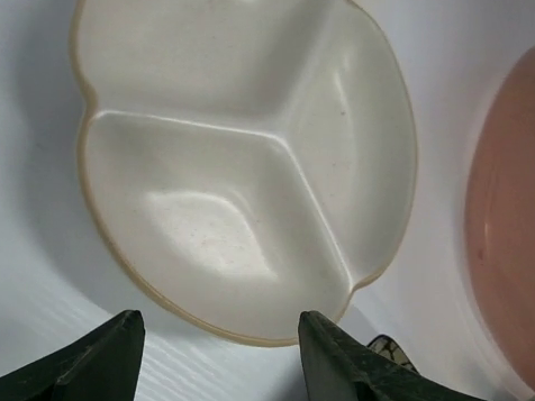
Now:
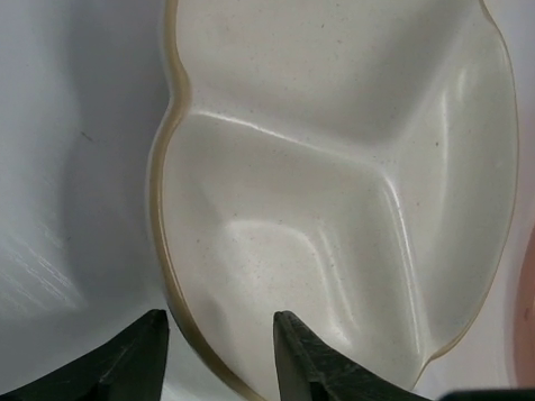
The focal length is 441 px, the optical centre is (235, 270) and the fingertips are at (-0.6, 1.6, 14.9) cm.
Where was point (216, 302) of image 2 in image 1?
[159, 259]
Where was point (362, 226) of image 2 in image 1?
[271, 185]
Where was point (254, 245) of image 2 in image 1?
[183, 211]
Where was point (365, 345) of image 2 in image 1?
[298, 282]
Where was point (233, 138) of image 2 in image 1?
[142, 129]
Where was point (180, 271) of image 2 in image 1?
[120, 238]
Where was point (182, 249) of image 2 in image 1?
[119, 220]
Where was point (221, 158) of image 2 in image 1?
[137, 146]
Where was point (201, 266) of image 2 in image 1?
[139, 231]
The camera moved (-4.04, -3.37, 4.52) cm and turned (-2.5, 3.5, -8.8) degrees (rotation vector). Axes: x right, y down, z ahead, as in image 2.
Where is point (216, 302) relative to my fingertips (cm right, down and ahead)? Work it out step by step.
In image 1: (159, 259)
Lens distortion: small
Corrected for the turn = (159, 259) rotated by (2.5, -3.5, 8.8) degrees = (135, 226)
Shift in x = 135 − 216 = -81 px
Pixels from centre = 135 − 235 = -100 px
Depth = (focal length × move right − pixels from centre × move ahead) ÷ shift = (441 × (-4.04) − (-100) × 4.52) ÷ (-81) = (-1781.64 − (-452)) ÷ (-81) = -1329.64 ÷ (-81) = 16.4 cm
Right of the camera = (x − centre x) × depth ÷ focal length = (216 − 235) × 16.4 ÷ 441 = -0.7 cm
Down from the camera = (y − centre y) × depth ÷ focal length = (302 − 270) × 16.4 ÷ 441 = 1.2 cm
From the fingertips = (right, down, depth) − fingertips = (-0.7, 1.2, 16.4) − (-0.6, 1.6, 14.9) = (-0.1, -0.4, 1.5) cm
Between the fingers? maybe
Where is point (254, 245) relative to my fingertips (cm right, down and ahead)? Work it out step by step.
In image 1: (183, 211)
Lens distortion: small
Corrected for the turn = (183, 211) rotated by (2.5, -3.5, 8.8) degrees = (166, 181)
Shift in x = 166 − 254 = -88 px
Pixels from centre = 166 − 235 = -69 px
Depth = (focal length × move right − pixels from centre × move ahead) ÷ shift = (441 × (-4.04) − (-69) × 4.52) ÷ (-88) = (-1781.64 − (-311.88)) ÷ (-88) = -1469.76 ÷ (-88) = 16.7 cm
Right of the camera = (x − centre x) × depth ÷ focal length = (254 − 235) × 16.7 ÷ 441 = 0.7 cm
Down from the camera = (y − centre y) × depth ÷ focal length = (245 − 270) × 16.7 ÷ 441 = -0.9 cm
From the fingertips = (right, down, depth) − fingertips = (0.7, -0.9, 16.7) − (-0.6, 1.6, 14.9) = (1.3, -2.5, 1.8) cm
Between the fingers? no
